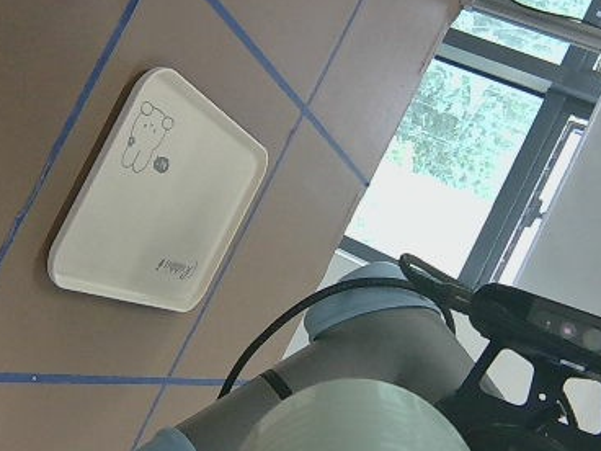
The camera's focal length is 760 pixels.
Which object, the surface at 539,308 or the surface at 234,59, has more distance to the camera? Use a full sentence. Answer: Comparing the surface at 234,59 and the surface at 539,308, the more distant object is the surface at 234,59.
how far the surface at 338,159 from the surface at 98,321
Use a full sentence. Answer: Measured in 3D, the distance from the surface at 338,159 to the surface at 98,321 is 51.8 cm.
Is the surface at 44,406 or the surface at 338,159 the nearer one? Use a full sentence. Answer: Looking at the surface at 44,406 and the surface at 338,159, the camera sits closer to the surface at 44,406.
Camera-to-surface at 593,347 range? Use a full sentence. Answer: The camera's distance to the surface at 593,347 comes out to 34.4 cm.
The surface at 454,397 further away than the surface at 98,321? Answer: No.
